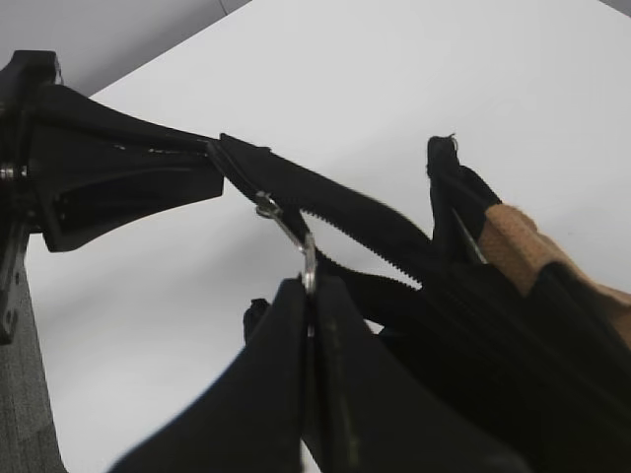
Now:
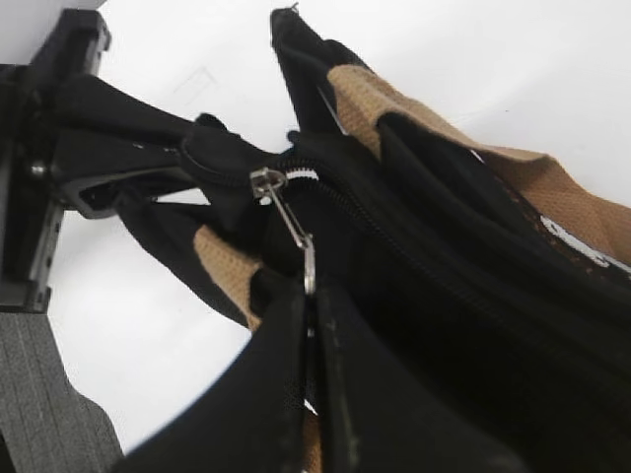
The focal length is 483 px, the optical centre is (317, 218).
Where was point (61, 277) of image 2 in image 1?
[67, 341]
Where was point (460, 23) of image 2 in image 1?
[522, 142]
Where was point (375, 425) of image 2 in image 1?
on the gripper
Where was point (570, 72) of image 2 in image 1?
out of view
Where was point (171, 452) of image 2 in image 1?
on the gripper
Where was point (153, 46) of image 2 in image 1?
[198, 113]
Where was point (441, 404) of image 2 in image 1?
on the gripper
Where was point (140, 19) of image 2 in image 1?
[187, 84]
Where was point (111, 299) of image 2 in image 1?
[124, 374]
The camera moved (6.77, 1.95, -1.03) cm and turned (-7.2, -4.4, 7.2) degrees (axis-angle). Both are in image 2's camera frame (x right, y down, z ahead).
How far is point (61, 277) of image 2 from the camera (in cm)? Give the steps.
Same point in image 1: (67, 341)
Lens distortion: small
With the camera's turn undone = (67, 341) rotated by (7.2, 4.4, -7.2) degrees = (131, 301)
Parallax in x = 131 - 61 = 70 px
Pixels from centre = 131 - 317 = -186 px
Depth = (focal length * move right - pixels from centre * move ahead) / parallax = (483 * 6.77 - (-186) * (-1.03)) / 70 = (3269.91 - 191.58) / 70 = 3078.33 / 70 = 44.0 cm
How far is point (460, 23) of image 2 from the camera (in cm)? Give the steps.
Same point in image 1: (522, 142)
Lens distortion: small
With the camera's turn undone = (522, 142) rotated by (7.2, 4.4, -7.2) degrees = (559, 45)
Parallax in x = 559 - 460 = 99 px
Pixels from centre = 559 - 317 = 242 px
Depth = (focal length * move right - pixels from centre * move ahead) / parallax = (483 * 6.77 - 242 * (-1.03)) / 99 = (3269.91 - (-249.26)) / 99 = 3519.17 / 99 = 35.5 cm
